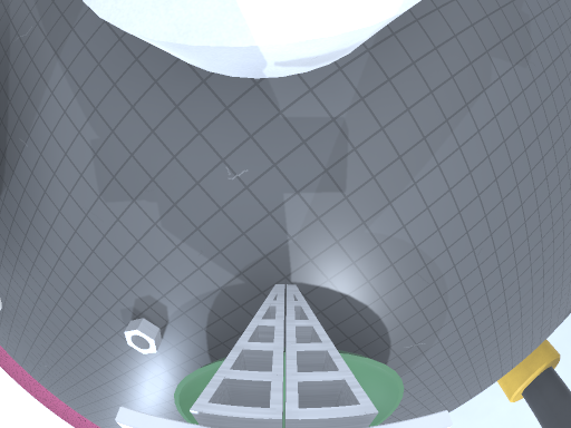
From the viewpoint of this photo, the nut near (145, 331) is 123 millimeters away.
As far as I can tell, the point at (409, 250) is 119 millimeters from the camera.
Measured from the camera, the point at (170, 94) is 90 millimeters away.
The point at (223, 241) has a depth from the camera of 114 millimeters.
